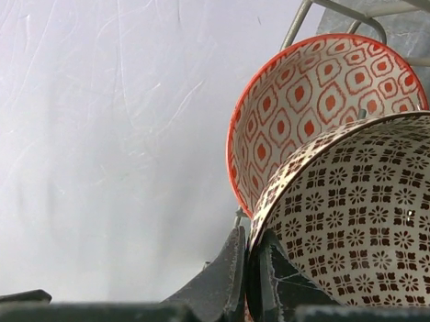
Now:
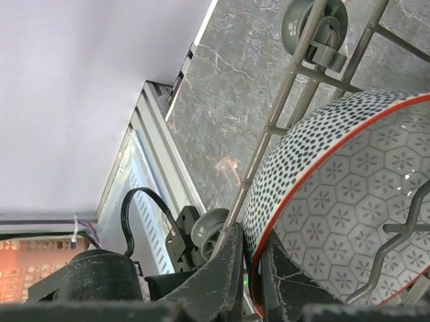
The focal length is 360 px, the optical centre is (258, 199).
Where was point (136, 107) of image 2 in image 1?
hidden
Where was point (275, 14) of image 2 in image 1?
hidden
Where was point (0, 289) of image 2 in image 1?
out of view
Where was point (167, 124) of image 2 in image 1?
hidden
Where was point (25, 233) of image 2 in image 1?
out of view
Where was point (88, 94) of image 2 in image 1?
[167, 272]
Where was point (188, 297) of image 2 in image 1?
on the gripper
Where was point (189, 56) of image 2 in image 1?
hidden
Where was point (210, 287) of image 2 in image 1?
on the gripper
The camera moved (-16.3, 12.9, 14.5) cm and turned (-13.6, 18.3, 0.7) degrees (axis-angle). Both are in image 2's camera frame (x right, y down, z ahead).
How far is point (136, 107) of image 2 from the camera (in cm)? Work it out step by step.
Same point in image 1: hidden, so can't triangulate
Estimated depth ≈ 52.1 cm
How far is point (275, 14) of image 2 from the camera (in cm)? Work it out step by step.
Same point in image 1: hidden, so can't triangulate
Estimated depth ≈ 29.7 cm
